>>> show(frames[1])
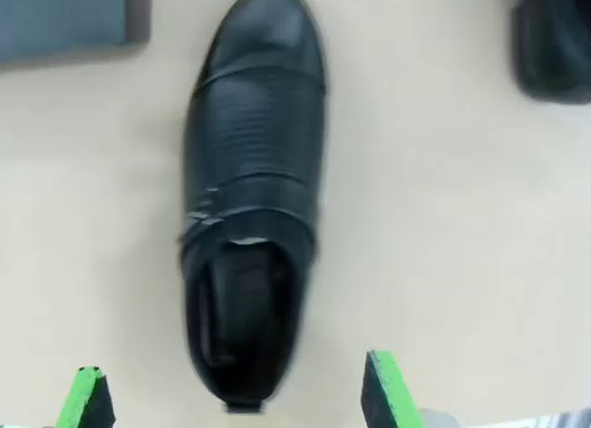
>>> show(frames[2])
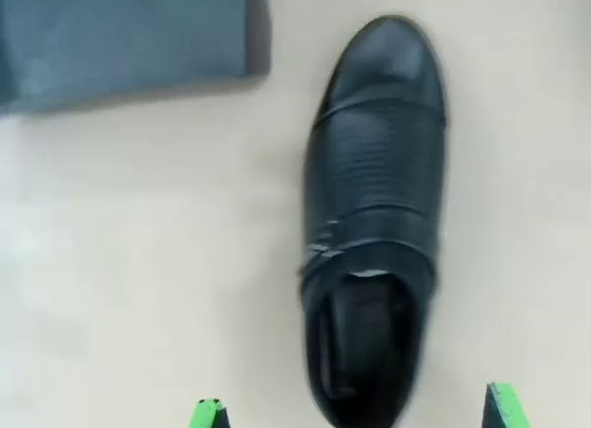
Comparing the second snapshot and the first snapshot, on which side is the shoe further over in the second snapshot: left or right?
Right.
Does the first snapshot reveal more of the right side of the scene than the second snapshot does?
Yes.
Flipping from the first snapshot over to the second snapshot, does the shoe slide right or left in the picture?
Right.
